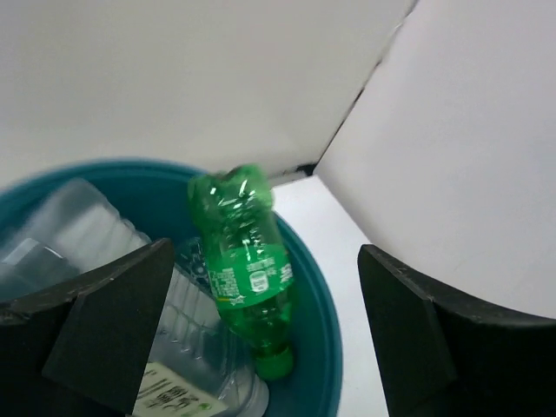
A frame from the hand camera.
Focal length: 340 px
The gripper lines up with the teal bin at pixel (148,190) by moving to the left.
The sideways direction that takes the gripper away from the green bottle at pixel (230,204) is right.
